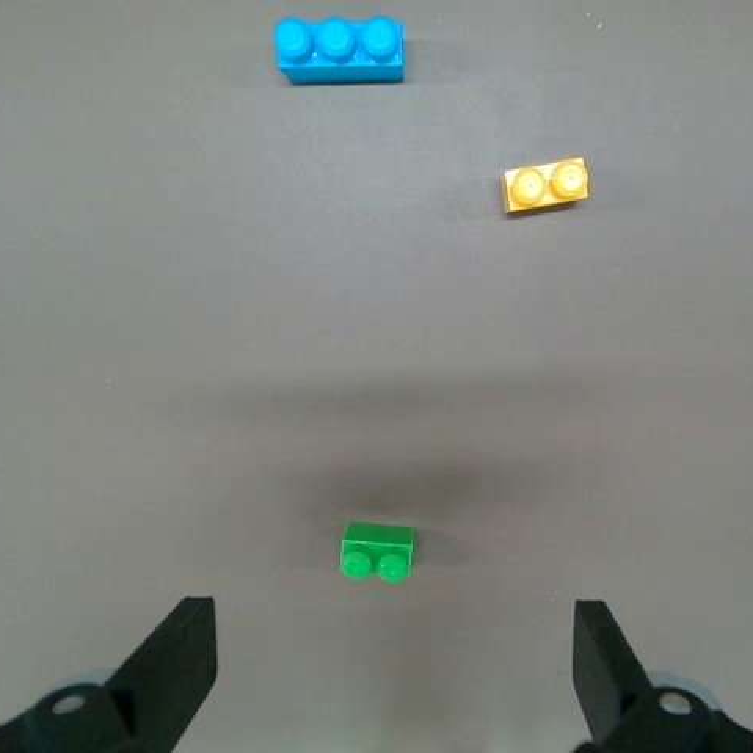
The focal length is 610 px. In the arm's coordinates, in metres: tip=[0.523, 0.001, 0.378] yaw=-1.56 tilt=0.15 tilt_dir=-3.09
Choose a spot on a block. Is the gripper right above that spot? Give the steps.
Block: pixel (334, 50)
Spot straight below the gripper: (421, 351)
Offset right in the picture: about -0.057 m
Offset up in the picture: about 0.233 m
Picture right, in the arm's axes = (cos(yaw), sin(yaw)) = (cos(-1.56), sin(-1.56)) = (0.011, -1.000)
Picture up, in the arm's axes = (-sin(yaw), cos(yaw)) = (1.000, 0.011)
Move = offset right * picture right + offset up * picture up = -0.057 * (0.011, -1.000) + 0.233 * (1.000, 0.011) = (0.232, 0.060) m
Target = tip + move = (0.523, 0.001) + (0.232, 0.060) = (0.755, 0.061) m
Distance to move = sqrt(0.232^2 + 0.060^2) = 0.240 m
Lined up (within 0.02 m)? 0.240 >= 0.02, so no
